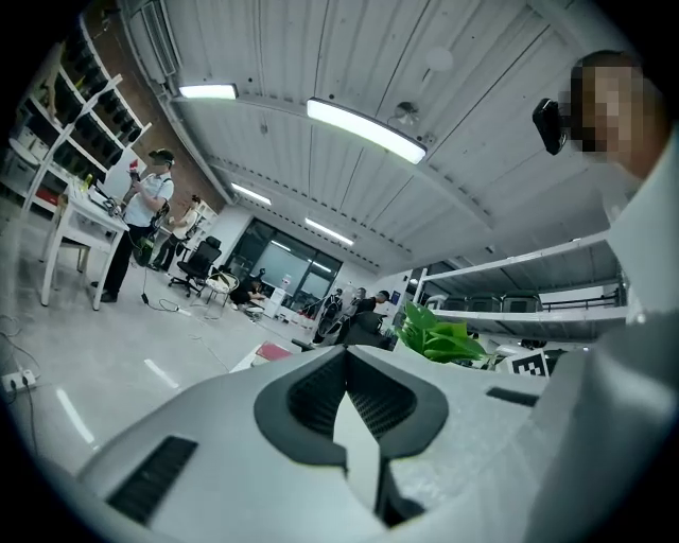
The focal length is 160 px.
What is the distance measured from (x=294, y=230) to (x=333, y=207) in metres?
1.879

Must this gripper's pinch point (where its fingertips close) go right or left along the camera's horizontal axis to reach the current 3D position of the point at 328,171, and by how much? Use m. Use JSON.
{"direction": "left", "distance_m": 0.214}

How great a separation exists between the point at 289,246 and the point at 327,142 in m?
3.218

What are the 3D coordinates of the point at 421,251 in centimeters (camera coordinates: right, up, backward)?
(172.8, 34.7, -322.1)

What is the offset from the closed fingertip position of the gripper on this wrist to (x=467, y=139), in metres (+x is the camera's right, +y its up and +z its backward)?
(1.177, 1.266, -0.909)

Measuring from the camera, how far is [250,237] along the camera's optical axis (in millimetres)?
4395

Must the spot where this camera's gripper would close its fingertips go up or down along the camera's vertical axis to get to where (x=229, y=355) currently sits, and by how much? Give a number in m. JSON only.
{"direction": "down", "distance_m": 0.957}

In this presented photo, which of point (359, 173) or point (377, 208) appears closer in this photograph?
point (359, 173)

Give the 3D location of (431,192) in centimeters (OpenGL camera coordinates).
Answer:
(117.7, 99.1, -182.3)

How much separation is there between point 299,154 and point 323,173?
1.589 feet

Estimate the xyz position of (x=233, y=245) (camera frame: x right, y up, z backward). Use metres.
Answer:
(-3.216, 0.674, -4.251)

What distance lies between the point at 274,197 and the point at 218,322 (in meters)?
3.188

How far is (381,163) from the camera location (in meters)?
1.796

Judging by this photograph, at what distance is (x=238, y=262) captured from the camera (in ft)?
13.994

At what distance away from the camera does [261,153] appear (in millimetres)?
2412

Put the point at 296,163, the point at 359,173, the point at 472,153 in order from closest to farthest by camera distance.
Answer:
1. the point at 472,153
2. the point at 359,173
3. the point at 296,163

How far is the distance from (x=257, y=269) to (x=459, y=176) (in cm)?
487.4

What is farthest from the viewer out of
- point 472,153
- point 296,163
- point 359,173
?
point 296,163

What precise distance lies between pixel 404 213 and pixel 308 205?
1.963 metres

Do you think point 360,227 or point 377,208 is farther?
point 360,227

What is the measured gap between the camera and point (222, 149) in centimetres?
253.5

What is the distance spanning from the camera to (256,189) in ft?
11.821

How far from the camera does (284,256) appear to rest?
448.5cm

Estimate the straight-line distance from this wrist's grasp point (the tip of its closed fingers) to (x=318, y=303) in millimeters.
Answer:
4615

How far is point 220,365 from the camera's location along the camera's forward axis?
4.037 ft

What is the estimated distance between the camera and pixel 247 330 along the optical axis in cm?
243.6

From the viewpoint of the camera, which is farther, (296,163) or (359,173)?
(296,163)
